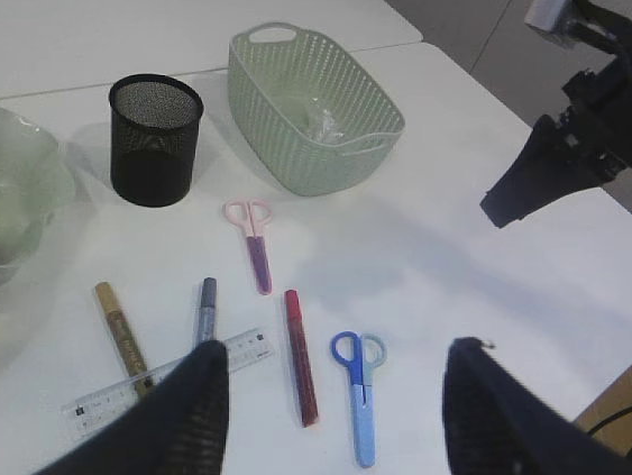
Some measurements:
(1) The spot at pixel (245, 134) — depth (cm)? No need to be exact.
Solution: I'd say 66 centimeters.
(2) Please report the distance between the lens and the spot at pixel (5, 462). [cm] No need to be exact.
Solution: Close to 38 centimeters.
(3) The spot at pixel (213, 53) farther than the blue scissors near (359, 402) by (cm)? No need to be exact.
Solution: Looks like 28 centimeters.
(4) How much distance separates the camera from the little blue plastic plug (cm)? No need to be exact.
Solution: I can't see the little blue plastic plug here.
